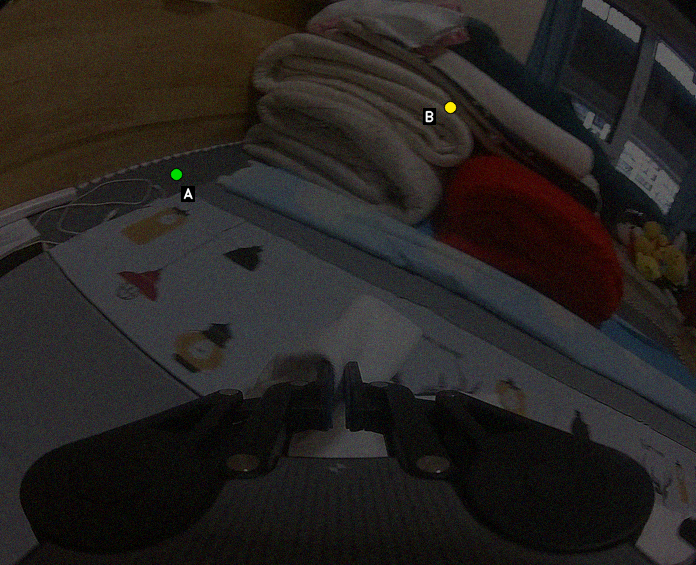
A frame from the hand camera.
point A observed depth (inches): 25
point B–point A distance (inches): 26
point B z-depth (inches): 26
